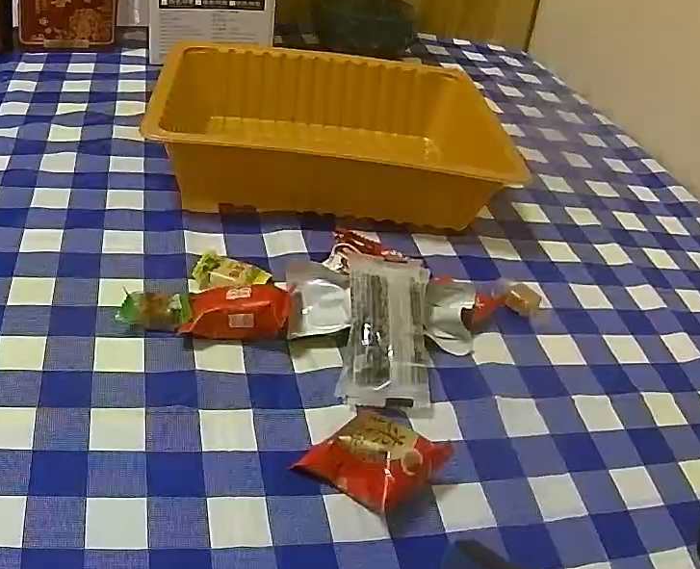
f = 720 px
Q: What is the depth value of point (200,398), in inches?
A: That's 14.1 inches.
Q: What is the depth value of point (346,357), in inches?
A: That's 15.0 inches.
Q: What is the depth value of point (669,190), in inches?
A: That's 27.7 inches.
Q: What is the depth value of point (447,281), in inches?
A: That's 18.2 inches.
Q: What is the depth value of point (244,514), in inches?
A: That's 12.0 inches.
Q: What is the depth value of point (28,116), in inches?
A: That's 23.1 inches.
